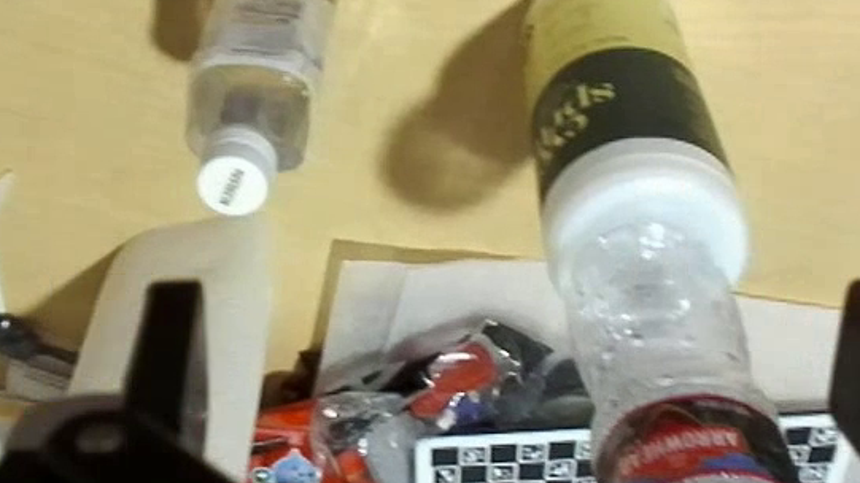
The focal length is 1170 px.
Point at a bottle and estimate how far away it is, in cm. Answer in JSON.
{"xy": [258, 65], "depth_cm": 50.1}
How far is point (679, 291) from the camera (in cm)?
43.7
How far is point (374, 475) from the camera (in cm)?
80.0
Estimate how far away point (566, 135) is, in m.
0.514
